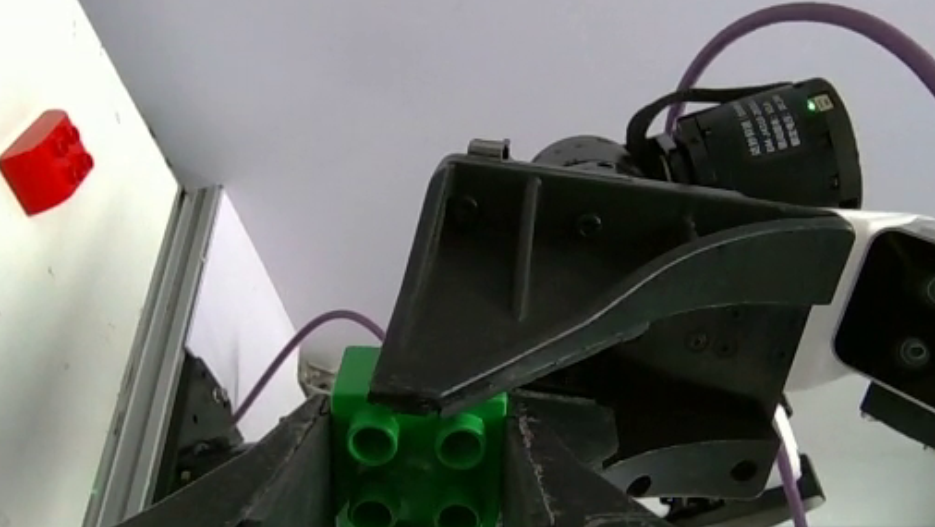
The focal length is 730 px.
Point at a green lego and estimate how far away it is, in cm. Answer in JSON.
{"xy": [409, 472], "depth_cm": 13.0}
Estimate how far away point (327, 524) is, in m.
0.10
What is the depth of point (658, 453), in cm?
18.5
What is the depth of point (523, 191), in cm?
17.4
